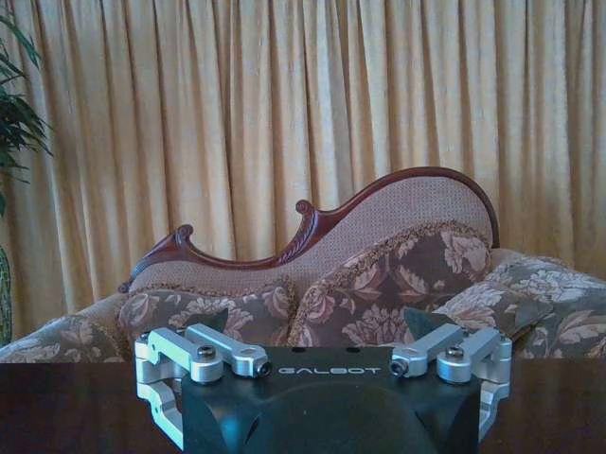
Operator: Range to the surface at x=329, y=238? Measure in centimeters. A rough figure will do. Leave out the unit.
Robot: 163
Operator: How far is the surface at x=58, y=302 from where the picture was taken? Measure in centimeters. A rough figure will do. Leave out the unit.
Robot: 241
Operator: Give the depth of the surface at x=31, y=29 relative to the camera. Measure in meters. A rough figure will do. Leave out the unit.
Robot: 2.21
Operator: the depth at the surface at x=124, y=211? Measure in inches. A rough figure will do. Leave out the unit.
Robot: 91
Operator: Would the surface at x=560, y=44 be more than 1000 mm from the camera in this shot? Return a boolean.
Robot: true
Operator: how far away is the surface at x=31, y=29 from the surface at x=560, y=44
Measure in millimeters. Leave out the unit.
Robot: 3007
